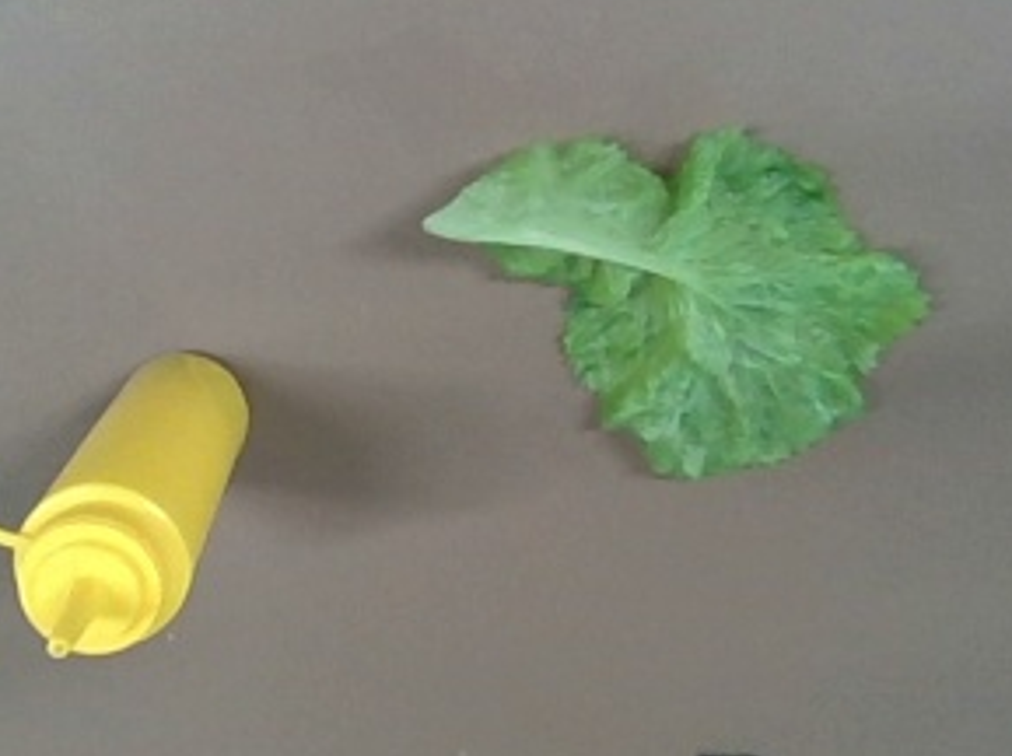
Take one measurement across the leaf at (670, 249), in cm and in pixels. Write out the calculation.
Actual size ≈ 14.0 cm
Edge pixels: (571, 140), (833, 428)
Size in the image = sqrt((833 - 571)^2 + (428 - 140)^2) = 389 px
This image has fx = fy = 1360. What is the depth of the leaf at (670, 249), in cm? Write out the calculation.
Distance from the camera = focal length * actual size / size in the image = 1360 * 14.0 / 389 = 48.9 cm
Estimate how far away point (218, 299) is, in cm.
48.7
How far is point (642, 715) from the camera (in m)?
0.52
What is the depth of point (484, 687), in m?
0.52
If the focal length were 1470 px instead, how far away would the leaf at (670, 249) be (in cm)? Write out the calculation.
Distance from the camera = focal length * actual size / size in the image = 1470 * 14.0 / 389 = 52.9 cm
